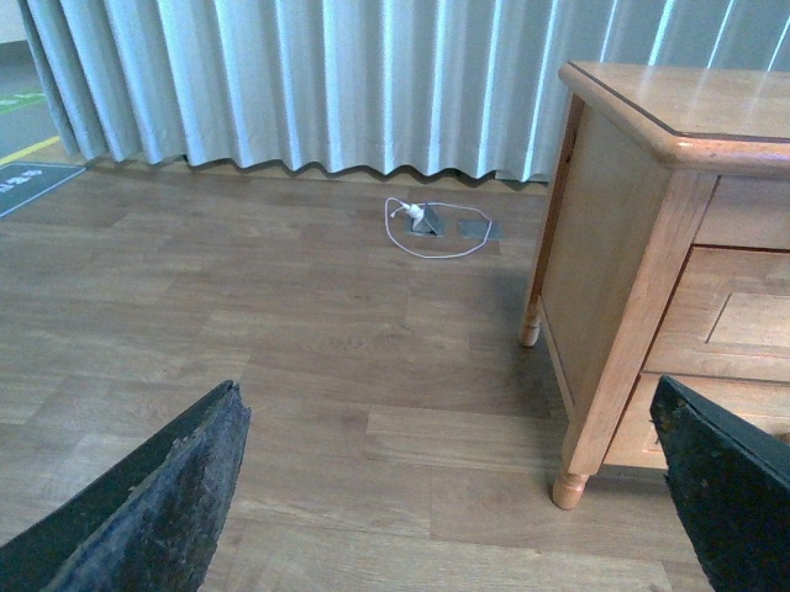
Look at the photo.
Operator question: is the whole drawer near [747, 215] to the gripper's left in this view? Answer yes or no.
no
What's the approach distance from the fingertips to the whole drawer near [747, 215]? Answer in inches.
12 in
